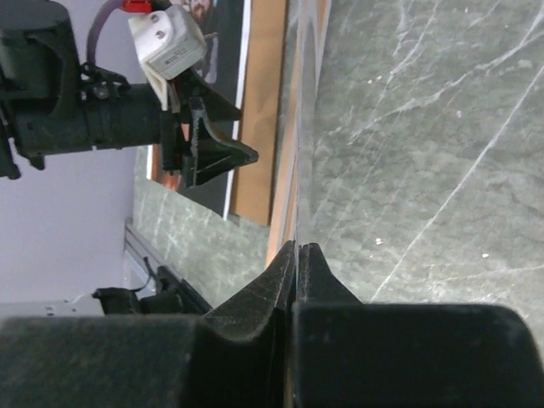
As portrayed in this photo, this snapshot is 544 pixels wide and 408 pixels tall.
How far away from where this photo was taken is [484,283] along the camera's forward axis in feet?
0.900

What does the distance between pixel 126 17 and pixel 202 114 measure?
544 mm

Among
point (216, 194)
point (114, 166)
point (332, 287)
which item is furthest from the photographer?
point (114, 166)

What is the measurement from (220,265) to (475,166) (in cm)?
40.3

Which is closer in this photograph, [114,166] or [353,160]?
[353,160]

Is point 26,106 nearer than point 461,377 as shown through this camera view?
No

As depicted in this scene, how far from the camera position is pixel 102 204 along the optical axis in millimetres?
852

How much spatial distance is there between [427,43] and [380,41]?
0.048 m

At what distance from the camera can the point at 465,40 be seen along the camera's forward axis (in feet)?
0.892

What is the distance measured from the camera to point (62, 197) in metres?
0.798

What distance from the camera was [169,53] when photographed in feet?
1.003

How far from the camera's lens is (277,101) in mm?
450

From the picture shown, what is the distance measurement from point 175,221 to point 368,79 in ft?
1.506

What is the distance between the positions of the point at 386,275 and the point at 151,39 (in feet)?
0.905

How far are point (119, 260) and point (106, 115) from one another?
0.644m

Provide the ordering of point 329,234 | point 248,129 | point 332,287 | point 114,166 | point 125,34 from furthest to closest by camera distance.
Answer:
point 114,166, point 125,34, point 248,129, point 329,234, point 332,287

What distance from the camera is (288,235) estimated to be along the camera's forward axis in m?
0.455

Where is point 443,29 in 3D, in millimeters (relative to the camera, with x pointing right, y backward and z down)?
(132, -285, -135)

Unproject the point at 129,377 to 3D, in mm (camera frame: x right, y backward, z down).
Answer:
(-11, -32, 13)

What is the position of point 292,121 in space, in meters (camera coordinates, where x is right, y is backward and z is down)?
(0.024, -0.434, -0.092)

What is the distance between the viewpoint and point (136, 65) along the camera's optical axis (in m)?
0.791

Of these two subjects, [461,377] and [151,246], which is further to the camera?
[151,246]

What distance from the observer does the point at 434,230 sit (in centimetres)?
30.4
